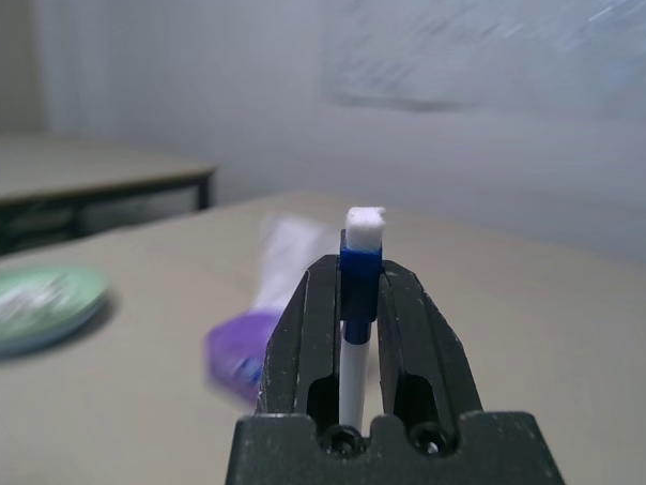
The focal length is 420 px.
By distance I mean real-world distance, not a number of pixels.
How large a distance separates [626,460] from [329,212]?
0.682m

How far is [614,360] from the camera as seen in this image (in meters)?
0.488

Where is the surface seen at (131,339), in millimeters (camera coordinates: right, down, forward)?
(-205, 104, 447)

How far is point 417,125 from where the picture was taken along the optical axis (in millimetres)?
1143

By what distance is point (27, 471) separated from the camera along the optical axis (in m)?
0.293

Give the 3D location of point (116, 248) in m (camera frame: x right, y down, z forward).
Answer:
(-0.330, 0.010, 0.665)

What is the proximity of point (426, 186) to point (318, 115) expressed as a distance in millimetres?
419

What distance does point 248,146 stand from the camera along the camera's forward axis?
153.4 cm

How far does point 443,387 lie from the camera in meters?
0.077

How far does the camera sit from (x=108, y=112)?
6.522ft

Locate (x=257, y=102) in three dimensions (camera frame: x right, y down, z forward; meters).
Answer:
(-0.228, -0.487, 1.460)

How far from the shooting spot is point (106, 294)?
530 mm

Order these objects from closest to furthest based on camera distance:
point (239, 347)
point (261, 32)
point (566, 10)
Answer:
point (239, 347), point (566, 10), point (261, 32)

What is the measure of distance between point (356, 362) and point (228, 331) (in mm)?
283

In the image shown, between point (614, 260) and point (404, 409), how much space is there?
0.886 metres

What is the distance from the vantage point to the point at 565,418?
15.49 inches

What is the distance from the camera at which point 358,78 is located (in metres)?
1.209

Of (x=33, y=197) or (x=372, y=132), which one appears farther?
(x=372, y=132)

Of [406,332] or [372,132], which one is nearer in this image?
[406,332]

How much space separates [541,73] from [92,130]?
202.7 cm

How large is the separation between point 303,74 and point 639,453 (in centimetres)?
123.2

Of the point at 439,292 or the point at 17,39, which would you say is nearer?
the point at 439,292

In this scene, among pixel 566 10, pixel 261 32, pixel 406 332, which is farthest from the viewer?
pixel 261 32
